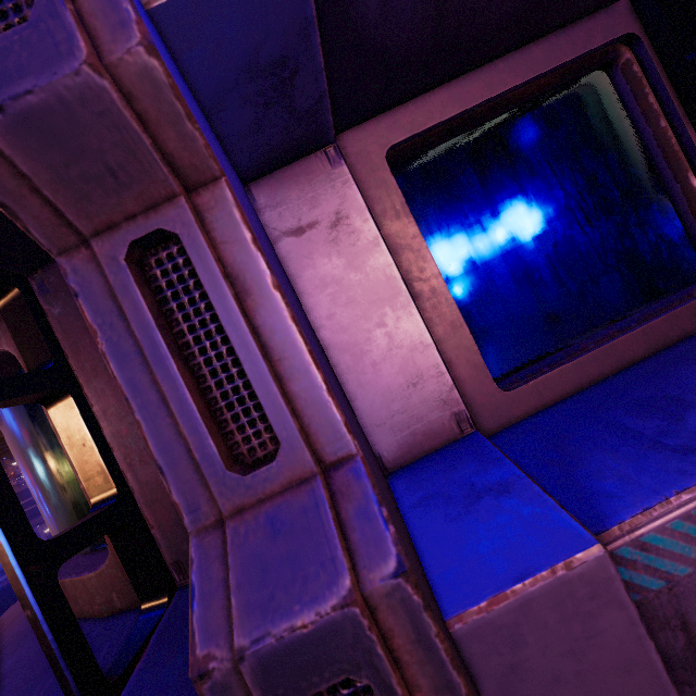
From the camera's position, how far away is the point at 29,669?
1485mm

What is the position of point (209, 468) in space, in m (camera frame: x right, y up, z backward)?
(-0.29, -0.25, -0.72)

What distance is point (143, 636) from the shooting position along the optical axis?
121 cm

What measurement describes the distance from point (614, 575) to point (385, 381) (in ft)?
2.61

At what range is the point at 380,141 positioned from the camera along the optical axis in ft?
4.71

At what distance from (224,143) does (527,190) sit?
1.34m

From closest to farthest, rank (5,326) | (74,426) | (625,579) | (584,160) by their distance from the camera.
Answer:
(625,579)
(74,426)
(5,326)
(584,160)

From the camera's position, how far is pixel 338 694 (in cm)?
62

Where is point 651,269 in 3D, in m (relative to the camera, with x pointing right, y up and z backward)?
(1.42, 0.37, -1.63)

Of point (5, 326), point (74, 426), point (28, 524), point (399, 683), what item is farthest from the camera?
point (5, 326)

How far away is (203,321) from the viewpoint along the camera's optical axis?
79cm

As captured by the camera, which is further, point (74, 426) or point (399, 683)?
point (74, 426)

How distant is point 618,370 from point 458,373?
666mm

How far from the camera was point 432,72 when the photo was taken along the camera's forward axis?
1.37m

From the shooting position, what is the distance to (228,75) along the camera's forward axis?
954 millimetres

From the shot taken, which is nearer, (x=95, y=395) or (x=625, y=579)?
(x=625, y=579)

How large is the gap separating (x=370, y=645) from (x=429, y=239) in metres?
1.48

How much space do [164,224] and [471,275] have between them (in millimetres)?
1307

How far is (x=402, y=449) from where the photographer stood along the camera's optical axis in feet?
4.27

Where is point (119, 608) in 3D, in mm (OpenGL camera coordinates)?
(-969, -1103, -1474)

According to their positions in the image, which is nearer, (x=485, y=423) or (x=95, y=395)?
(x=95, y=395)

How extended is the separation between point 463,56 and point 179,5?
1084mm

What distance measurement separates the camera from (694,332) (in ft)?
4.75
